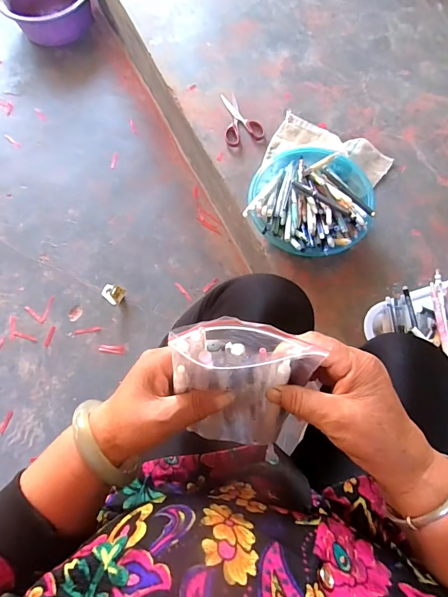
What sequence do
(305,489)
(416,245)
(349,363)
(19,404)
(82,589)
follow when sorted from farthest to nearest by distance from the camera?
(19,404) > (416,245) > (305,489) > (349,363) > (82,589)

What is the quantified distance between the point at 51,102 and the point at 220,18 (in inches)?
21.35

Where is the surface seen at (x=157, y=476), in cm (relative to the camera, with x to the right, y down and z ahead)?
(-6.6, 17.4, 36.7)

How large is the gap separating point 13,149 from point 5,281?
0.397 metres

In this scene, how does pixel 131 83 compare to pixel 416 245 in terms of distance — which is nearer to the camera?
pixel 416 245

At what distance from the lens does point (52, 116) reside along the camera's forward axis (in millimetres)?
1074

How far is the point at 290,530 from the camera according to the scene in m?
0.255

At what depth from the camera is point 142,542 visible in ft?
0.752

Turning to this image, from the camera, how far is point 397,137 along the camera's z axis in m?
0.819

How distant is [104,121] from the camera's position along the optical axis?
3.534ft

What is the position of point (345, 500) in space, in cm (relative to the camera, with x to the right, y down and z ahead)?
(11.4, 19.1, 35.5)

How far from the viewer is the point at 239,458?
385 mm

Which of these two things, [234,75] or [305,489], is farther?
[234,75]

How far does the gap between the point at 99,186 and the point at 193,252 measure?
0.324 metres

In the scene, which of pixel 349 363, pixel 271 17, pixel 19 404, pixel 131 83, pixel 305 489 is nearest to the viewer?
pixel 349 363

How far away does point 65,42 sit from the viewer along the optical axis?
1.210m

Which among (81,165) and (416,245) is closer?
(416,245)

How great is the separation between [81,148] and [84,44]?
454 mm

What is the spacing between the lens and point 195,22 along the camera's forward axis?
0.959 meters

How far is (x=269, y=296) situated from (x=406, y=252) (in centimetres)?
41.6

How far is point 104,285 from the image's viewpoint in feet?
2.961

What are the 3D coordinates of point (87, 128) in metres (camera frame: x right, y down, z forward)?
(-0.394, -0.490, 1.067)

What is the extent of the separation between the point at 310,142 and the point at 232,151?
171mm
